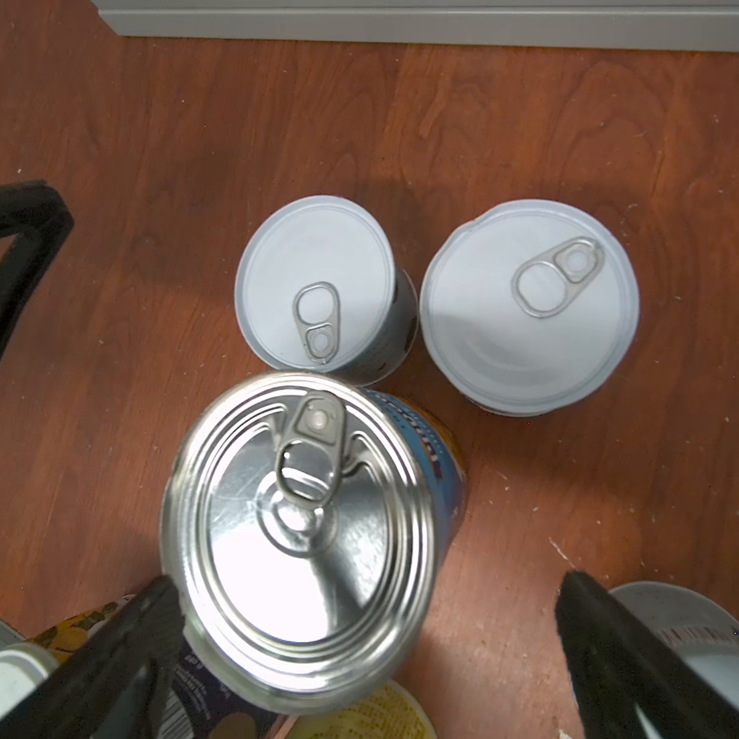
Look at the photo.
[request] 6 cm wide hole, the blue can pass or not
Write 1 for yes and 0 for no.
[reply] 0
